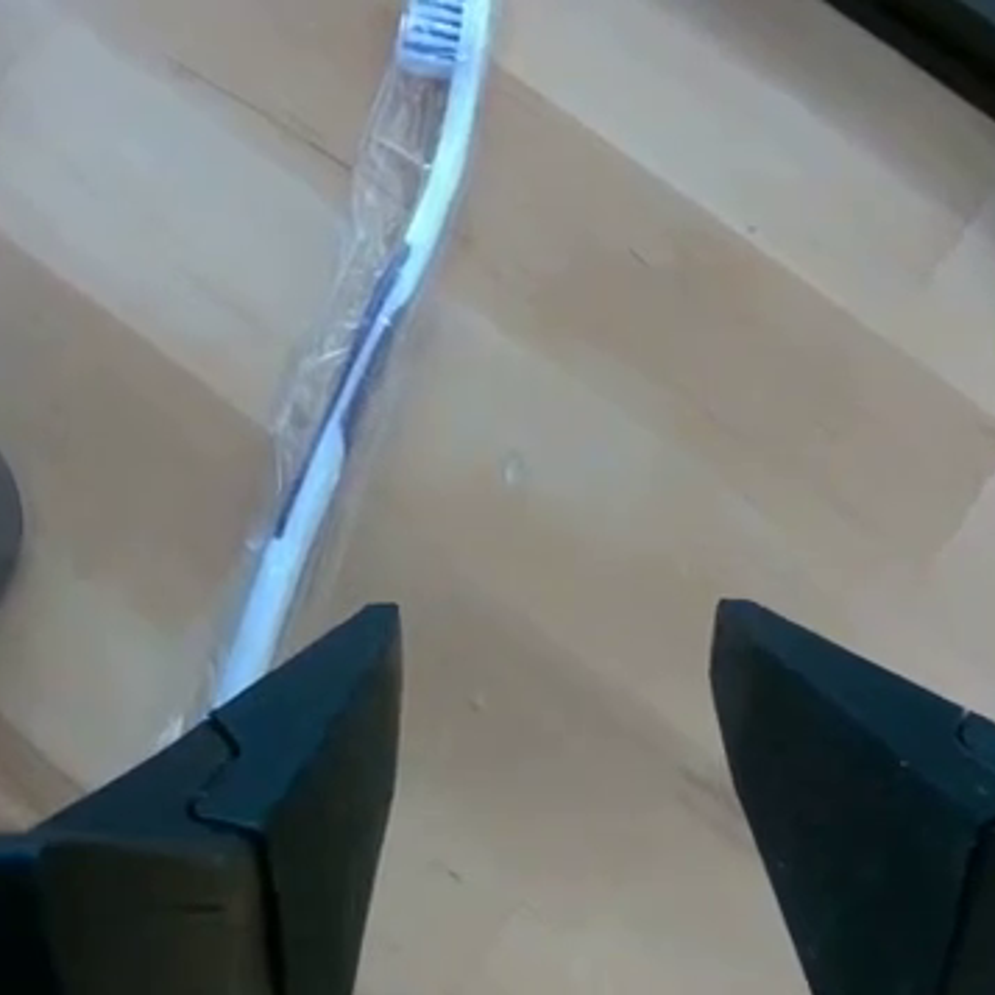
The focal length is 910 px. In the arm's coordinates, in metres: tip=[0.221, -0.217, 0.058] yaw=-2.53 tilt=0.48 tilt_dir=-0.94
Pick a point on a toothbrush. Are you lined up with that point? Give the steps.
Toothbrush: pixel (430, 40)
Spot straight below the gripper: (549, 631)
Gap right in the image: about -0.023 m
Gap up in the image: about 0.114 m
Image right, in the arm's axes = (cos(yaw), sin(yaw)) = (cos(-2.53), sin(-2.53)) = (-0.819, -0.574)
Image up, in the arm's axes = (-sin(yaw), cos(yaw)) = (0.574, -0.819)
Move = gap right * image right + gap up * image up = -0.023 * (-0.819, -0.574) + 0.114 * (0.574, -0.819) = (0.084, -0.080) m
Target = tip + move = (0.221, -0.217) + (0.084, -0.080) = (0.305, -0.297) m
Distance to move = sqrt(0.084^2 + (-0.080)^2) = 0.116 m
Lined up (within 0.02 m)? 0.116 >= 0.02, so no
